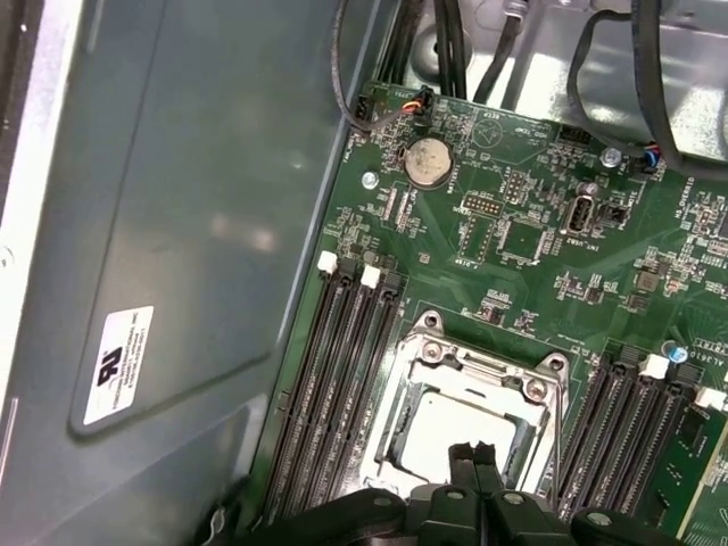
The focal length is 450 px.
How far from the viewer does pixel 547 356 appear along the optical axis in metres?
0.18

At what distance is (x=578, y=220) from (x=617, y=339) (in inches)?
2.01

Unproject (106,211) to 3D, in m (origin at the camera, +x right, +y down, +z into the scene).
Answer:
(-0.052, -0.015, 0.092)

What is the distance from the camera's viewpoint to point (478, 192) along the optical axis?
187 millimetres

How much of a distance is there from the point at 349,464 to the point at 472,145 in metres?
0.15

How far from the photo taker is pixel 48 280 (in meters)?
0.08

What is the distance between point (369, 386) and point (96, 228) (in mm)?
139

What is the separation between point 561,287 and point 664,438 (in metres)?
0.07

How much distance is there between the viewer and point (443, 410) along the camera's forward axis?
190mm

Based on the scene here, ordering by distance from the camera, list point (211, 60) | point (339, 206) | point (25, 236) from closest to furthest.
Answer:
point (25, 236) → point (211, 60) → point (339, 206)

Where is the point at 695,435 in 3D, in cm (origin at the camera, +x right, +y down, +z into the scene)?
(11.6, 5.3, 15.5)

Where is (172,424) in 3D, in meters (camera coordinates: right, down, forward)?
(-0.061, 0.046, 0.145)

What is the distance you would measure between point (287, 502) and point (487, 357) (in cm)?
12.2

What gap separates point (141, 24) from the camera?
3.37 inches

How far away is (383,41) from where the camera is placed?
0.20m

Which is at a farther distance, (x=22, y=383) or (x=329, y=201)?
(x=329, y=201)

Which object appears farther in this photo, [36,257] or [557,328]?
[557,328]

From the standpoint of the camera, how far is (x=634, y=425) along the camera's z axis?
17.4 centimetres

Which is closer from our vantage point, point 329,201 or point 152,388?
point 152,388

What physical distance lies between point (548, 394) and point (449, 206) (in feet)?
0.28

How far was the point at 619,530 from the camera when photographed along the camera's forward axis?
9.4 centimetres

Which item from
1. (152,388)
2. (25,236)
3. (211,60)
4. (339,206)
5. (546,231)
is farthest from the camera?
(339,206)

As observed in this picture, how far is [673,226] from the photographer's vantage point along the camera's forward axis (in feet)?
0.55
